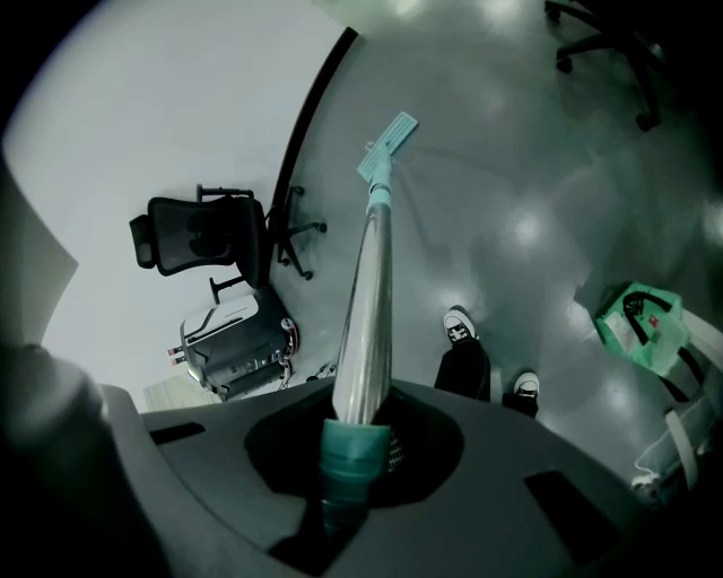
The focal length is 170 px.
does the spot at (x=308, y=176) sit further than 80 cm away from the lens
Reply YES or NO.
YES
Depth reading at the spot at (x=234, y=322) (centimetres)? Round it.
138 cm
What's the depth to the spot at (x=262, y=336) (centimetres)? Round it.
145 cm
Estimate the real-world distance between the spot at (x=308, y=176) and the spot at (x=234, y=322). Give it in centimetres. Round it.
142 cm
